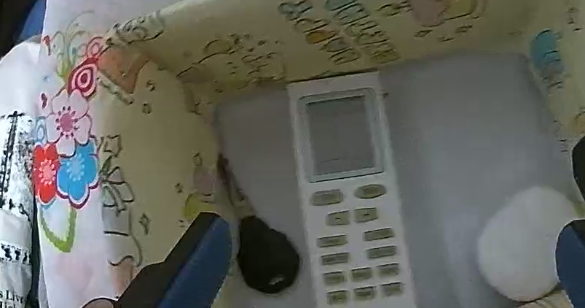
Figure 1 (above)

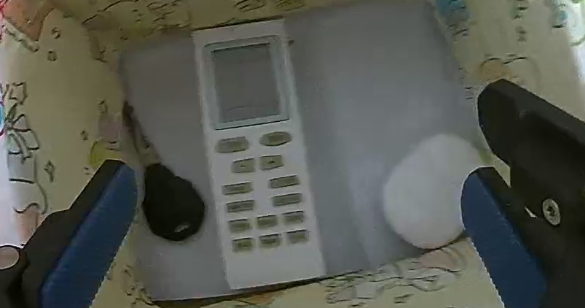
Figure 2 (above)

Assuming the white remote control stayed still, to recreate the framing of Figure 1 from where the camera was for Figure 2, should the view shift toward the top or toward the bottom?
toward the top
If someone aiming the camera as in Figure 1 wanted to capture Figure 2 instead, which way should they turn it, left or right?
right
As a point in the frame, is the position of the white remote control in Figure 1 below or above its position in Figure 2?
below
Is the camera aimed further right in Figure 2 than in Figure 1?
yes
